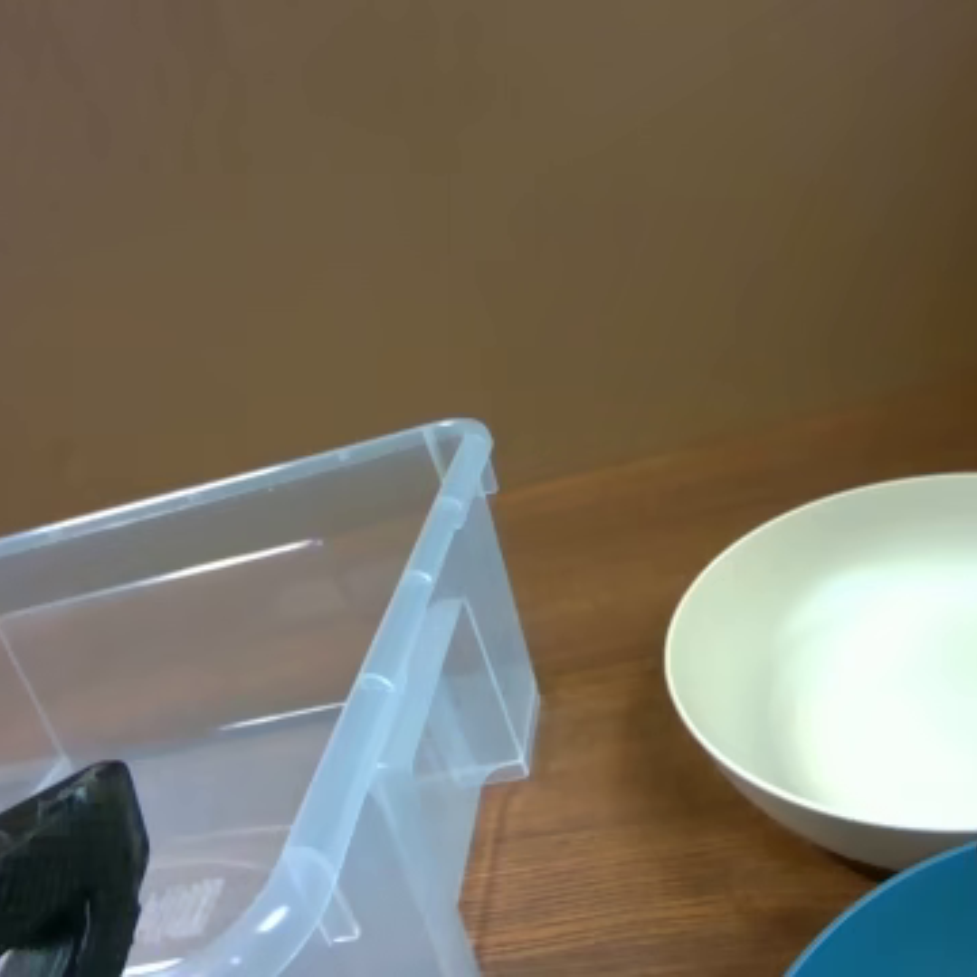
To touch the blue plate at (924,926), the robot must shift its gripper 8.8 centimeters right, 12.9 centimeters down and 8.9 centimeters forward.
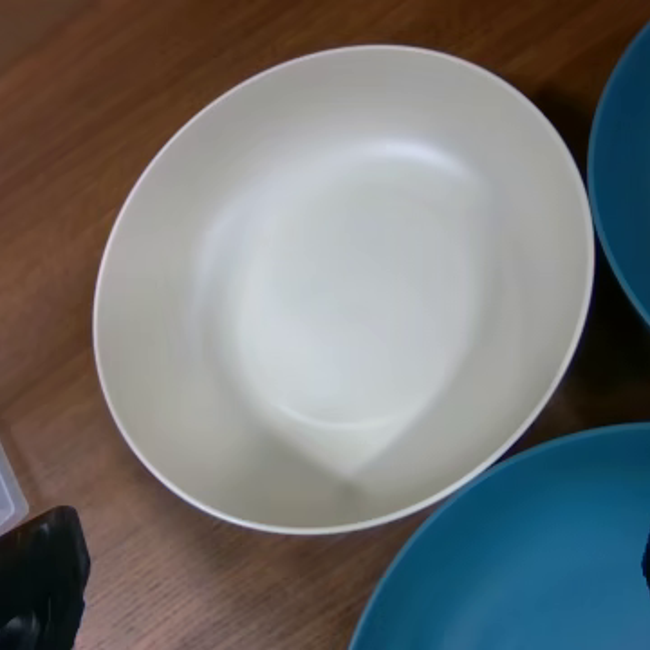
To touch the dark blue plate at (517,575), the robot must shift its gripper 4.8 centimeters right, 9.5 centimeters down and 7.9 centimeters forward.
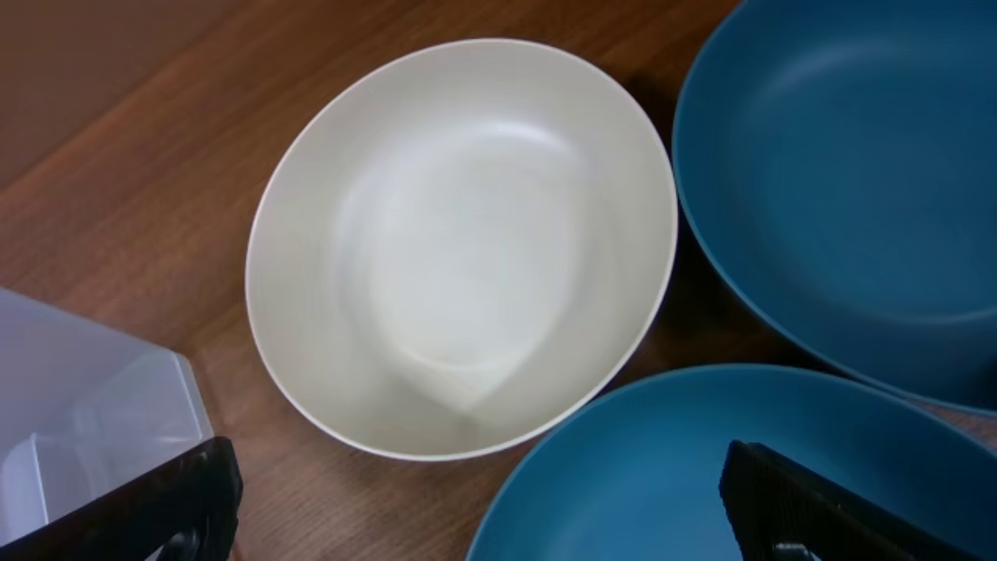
To touch the blue plate at (608,497), the robot must shift its gripper 4.6 centimeters right, 9.6 centimeters down and 7.9 centimeters forward.
